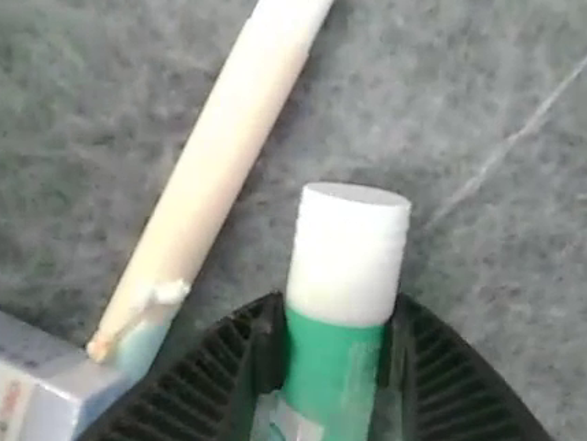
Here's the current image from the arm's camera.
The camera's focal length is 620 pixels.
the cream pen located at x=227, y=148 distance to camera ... 11 cm
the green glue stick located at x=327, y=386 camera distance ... 11 cm
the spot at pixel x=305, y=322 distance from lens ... 11 cm
